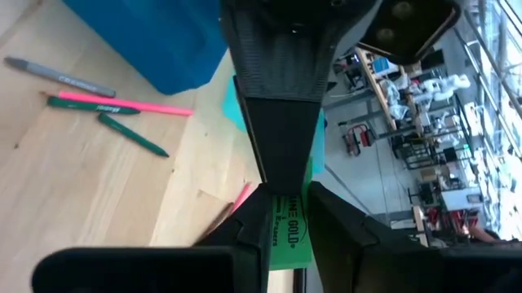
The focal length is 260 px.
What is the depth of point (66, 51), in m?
0.261
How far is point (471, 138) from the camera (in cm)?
416.3
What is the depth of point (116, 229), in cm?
25.8
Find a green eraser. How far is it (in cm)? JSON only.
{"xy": [290, 252], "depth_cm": 10.3}
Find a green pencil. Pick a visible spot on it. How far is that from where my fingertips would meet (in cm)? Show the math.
Where the fingertips would meet: pixel (288, 193), depth ≈ 10.9 cm
Green pencil: pixel (103, 118), depth ≈ 27.1 cm
Forward = object depth − fingertip depth = 27.1 − 10.9 = 16.2 cm
Right of the fingertips ≈ -17.5 cm
Down from the fingertips ≈ -4.9 cm
Straight-line distance = √(forward² + right² + down²) = √(16.2² + (-17.5)² + (-4.9)²) = 24.3 cm
